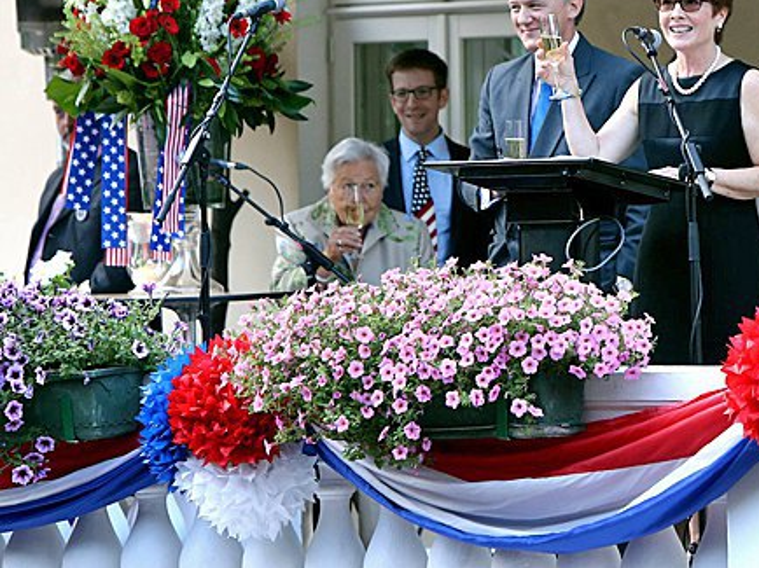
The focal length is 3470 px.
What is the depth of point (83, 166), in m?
11.411
